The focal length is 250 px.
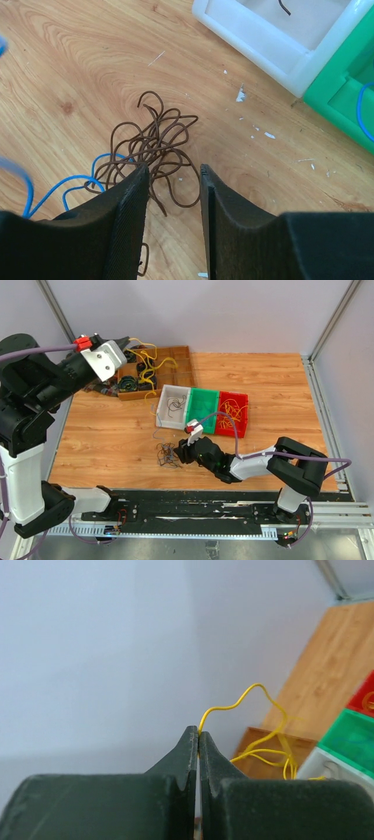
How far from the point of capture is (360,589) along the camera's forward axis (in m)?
0.891

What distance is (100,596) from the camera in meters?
0.617

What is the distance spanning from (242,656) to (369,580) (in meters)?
0.533

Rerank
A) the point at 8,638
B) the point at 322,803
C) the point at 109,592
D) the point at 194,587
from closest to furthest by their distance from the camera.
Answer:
the point at 322,803 < the point at 8,638 < the point at 109,592 < the point at 194,587

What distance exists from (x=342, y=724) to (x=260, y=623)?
41.3cm

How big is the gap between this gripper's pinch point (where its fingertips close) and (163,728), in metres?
0.610

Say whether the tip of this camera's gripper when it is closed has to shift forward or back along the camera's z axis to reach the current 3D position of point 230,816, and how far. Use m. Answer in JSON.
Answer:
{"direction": "back", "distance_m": 0.117}

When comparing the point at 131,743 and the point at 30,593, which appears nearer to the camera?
the point at 30,593

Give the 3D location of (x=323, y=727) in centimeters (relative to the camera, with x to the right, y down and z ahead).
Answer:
(40.1, 8.1, 71.7)

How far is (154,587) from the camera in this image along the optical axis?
66.6 cm

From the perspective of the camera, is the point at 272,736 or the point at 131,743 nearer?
the point at 131,743

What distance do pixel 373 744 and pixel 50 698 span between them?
0.791 m

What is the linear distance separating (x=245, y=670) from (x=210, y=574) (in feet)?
1.034

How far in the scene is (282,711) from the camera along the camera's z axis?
848 millimetres

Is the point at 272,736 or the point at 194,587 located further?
the point at 272,736

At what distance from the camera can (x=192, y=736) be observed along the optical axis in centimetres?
12.5

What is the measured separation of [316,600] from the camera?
924 mm

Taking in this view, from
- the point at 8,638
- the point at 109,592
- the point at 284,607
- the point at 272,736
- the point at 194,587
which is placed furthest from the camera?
the point at 284,607

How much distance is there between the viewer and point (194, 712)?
78.6 cm

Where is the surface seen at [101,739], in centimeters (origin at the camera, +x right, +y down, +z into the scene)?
(-22.6, 10.5, 67.9)

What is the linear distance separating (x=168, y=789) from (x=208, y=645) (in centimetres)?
75.1

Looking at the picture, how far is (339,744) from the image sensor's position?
63.9 cm

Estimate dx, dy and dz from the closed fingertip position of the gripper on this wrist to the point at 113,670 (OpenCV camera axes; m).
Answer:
(-0.195, -0.097, 0.512)

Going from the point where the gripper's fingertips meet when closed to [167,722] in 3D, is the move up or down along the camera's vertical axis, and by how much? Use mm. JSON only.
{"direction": "down", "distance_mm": 47}

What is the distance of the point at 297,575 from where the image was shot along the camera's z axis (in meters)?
0.862

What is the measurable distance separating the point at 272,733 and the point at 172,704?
0.339m

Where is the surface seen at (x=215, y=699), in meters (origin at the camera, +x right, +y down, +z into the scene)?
(0.092, -0.001, 0.809)
